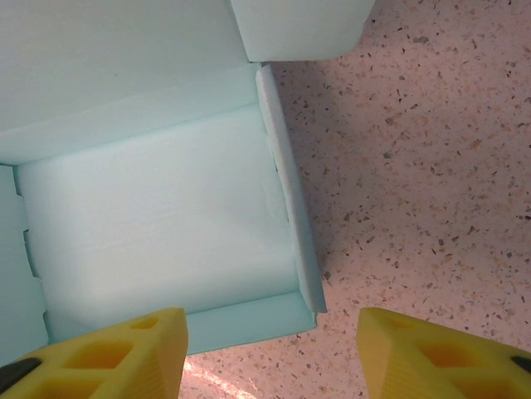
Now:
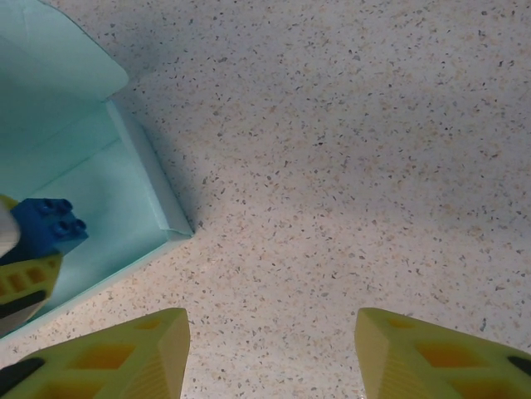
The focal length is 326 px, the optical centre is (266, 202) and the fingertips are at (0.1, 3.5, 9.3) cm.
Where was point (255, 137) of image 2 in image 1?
[437, 177]
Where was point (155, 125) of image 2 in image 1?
[294, 108]
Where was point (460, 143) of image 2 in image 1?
out of view
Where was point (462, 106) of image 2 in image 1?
out of view
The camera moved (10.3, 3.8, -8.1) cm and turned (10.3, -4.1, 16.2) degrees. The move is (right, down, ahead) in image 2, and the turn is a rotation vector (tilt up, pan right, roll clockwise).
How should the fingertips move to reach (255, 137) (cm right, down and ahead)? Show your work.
In image 1: (437, 177)
Lens distortion: small
With the camera's turn undone = (437, 177) rotated by (-10.3, 4.1, -16.2) degrees = (459, 184)
Shift in x = 459 - 255 = 204 px
Pixels from centre = 459 - 266 = 193 px
Depth = (focal length * move right - pixels from centre * move ahead) / shift = (326 * 10.3 - 193 * (-8.1)) / 204 = (3357.8 - (-1563.3)) / 204 = 4921.1 / 204 = 24.1 cm
Right of the camera = (x - centre x) * depth / focal length = (255 - 266) * 24.1 / 326 = -0.8 cm
Down from the camera = (y - centre y) * depth / focal length = (137 - 202) * 24.1 / 326 = -4.8 cm
From the fingertips = (right, down, depth) - fingertips = (-0.8, -4.8, 24.1) - (0.1, 3.5, 9.3) = (-0.9, -8.3, 14.8) cm
Between the fingers? no
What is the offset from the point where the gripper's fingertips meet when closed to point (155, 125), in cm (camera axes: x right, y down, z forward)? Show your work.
In image 1: (294, 108)
Lens distortion: small
With the camera's turn undone = (294, 108) rotated by (-10.3, 4.1, -16.2) degrees = (297, 161)
Shift in x = 297 - 155 = 142 px
Pixels from centre = 297 - 266 = 31 px
Depth = (focal length * move right - pixels from centre * move ahead) / shift = (326 * 10.3 - 31 * (-8.1)) / 142 = (3357.8 - (-251.1)) / 142 = 3608.9 / 142 = 25.4 cm
Right of the camera = (x - centre x) * depth / focal length = (155 - 266) * 25.4 / 326 = -8.6 cm
Down from the camera = (y - centre y) * depth / focal length = (125 - 202) * 25.4 / 326 = -6.0 cm
From the fingertips = (right, down, depth) - fingertips = (-8.6, -6.0, 25.4) - (0.1, 3.5, 9.3) = (-8.7, -9.5, 16.1) cm
Between the fingers? no
